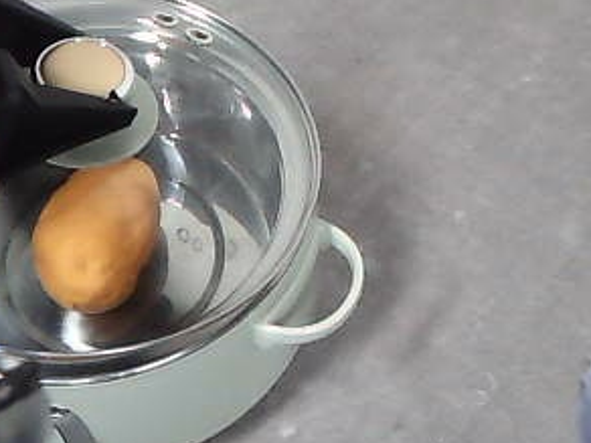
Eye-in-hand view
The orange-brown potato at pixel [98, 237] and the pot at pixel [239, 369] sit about 10.6 cm from each other.
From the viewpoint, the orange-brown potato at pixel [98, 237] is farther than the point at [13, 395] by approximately 37.8 cm.
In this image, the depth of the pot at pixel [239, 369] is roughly 46.7 cm.
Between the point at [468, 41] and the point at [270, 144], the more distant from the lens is the point at [468, 41].
